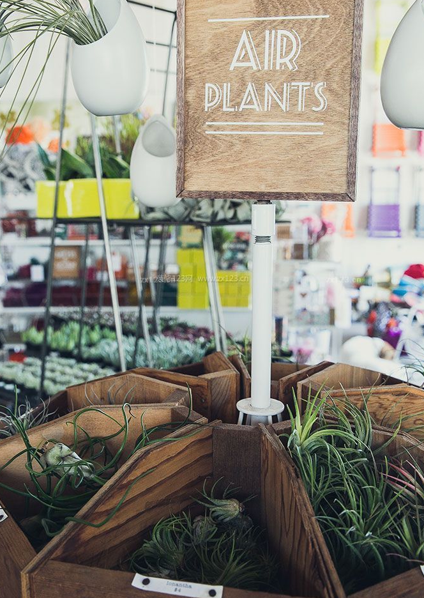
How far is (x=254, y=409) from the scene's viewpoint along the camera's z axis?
41.6 inches

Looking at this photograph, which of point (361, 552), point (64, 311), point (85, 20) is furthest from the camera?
point (64, 311)

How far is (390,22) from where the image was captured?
4.37 m

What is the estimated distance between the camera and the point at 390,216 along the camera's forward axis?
4515 mm

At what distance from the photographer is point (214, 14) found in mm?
936

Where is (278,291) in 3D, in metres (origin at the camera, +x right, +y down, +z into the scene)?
(0.44, -0.05, 3.79)

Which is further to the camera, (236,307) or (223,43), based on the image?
(236,307)

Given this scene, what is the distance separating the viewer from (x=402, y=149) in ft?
14.5

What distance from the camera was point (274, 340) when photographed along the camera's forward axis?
109 inches

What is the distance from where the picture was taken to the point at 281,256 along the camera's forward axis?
3.80 meters

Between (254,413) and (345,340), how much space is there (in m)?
3.60

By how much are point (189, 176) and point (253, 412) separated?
1.44 feet

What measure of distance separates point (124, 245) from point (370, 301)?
1928mm

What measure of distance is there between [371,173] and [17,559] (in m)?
4.29

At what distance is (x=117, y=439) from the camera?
1070 millimetres

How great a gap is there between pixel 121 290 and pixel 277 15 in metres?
3.39

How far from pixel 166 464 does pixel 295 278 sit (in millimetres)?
3021

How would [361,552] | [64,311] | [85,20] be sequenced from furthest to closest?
[64,311]
[85,20]
[361,552]

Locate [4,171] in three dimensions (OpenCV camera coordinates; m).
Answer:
(-1.57, -0.96, 4.25)

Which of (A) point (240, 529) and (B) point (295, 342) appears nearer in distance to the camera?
(A) point (240, 529)

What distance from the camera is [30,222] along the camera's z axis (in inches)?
167

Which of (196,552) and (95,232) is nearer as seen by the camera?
(196,552)

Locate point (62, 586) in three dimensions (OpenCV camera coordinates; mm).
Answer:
(-185, 354, 713)
